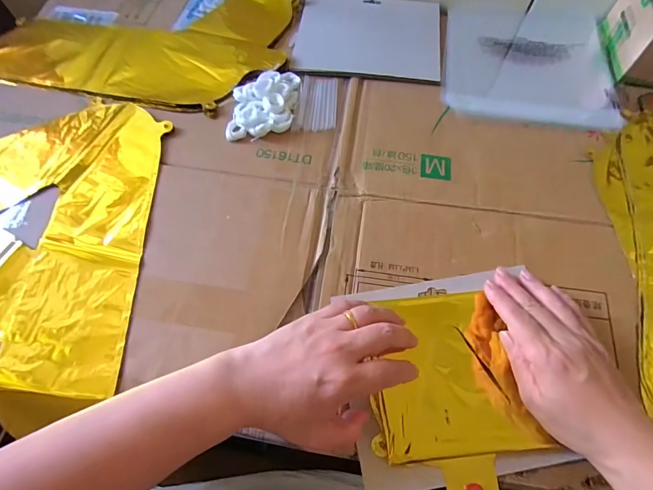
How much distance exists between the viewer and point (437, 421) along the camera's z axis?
310mm

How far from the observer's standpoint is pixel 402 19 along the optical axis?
0.54 m

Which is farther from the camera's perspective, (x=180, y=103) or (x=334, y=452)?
(x=180, y=103)

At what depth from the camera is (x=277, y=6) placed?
559mm

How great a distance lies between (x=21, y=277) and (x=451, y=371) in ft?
1.36

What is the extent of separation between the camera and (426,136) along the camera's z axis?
44.3 cm

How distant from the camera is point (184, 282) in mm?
371

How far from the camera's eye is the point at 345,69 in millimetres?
500

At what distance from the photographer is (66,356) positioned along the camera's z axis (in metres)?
0.34

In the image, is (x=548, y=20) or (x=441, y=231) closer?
(x=441, y=231)

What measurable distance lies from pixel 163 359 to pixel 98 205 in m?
0.19

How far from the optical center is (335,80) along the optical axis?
49.1 cm

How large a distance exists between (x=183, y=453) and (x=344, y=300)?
0.16m

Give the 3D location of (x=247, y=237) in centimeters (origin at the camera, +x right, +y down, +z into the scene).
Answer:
(-8.2, -0.8, 38.9)

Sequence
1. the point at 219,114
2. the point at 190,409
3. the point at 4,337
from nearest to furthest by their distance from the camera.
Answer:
1. the point at 190,409
2. the point at 4,337
3. the point at 219,114

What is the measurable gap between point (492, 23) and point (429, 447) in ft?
1.84

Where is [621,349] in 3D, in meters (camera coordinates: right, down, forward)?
(0.264, 0.093, 0.335)

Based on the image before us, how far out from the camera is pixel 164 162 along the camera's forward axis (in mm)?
429

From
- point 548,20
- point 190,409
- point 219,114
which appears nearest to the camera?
point 190,409

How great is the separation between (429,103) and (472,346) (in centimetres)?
29.8

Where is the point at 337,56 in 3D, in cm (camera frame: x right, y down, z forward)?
(1.5, -25.7, 50.9)

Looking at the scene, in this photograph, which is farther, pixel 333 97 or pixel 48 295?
pixel 333 97

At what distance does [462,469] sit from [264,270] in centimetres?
23.9
